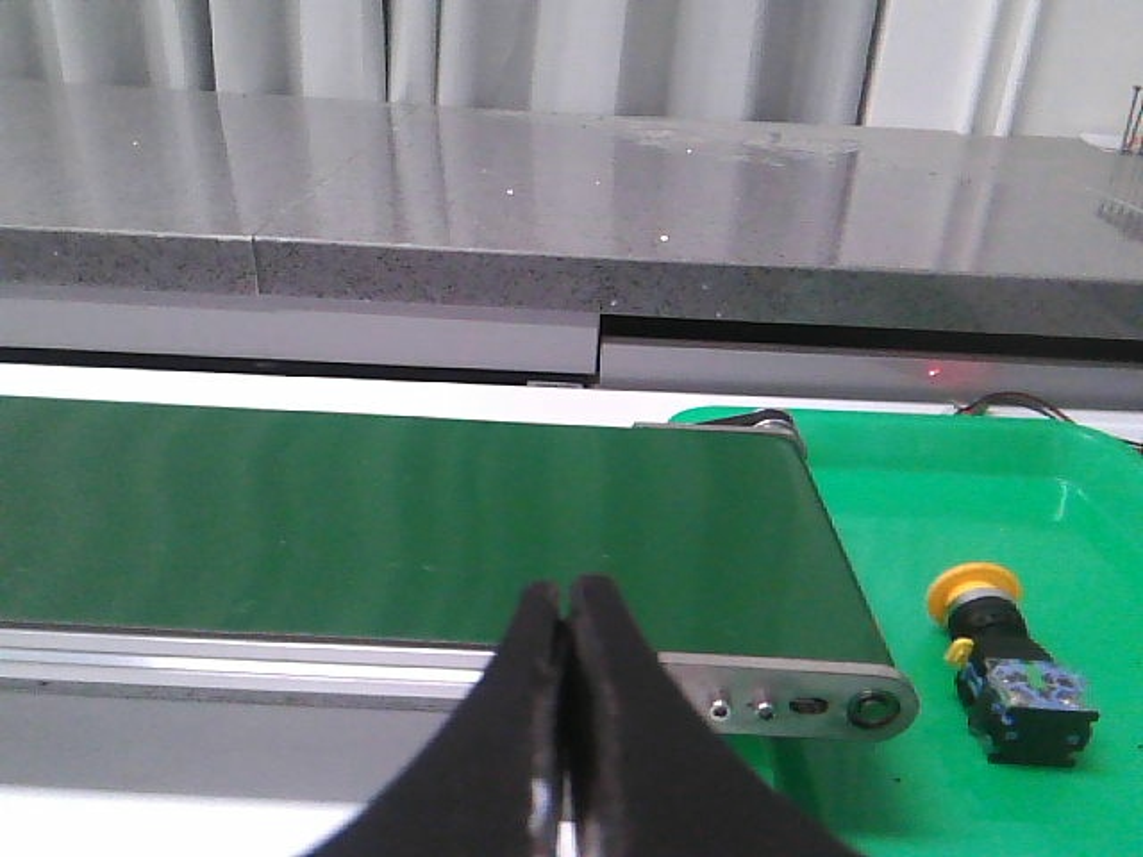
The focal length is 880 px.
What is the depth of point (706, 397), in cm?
61.0
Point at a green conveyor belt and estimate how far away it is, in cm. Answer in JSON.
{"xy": [411, 518], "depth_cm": 33.3}
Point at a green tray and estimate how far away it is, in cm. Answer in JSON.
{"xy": [1001, 500], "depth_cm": 49.8}
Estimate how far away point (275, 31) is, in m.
1.106
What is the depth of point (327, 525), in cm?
32.7
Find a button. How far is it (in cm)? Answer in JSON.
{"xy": [1004, 663], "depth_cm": 33.3}
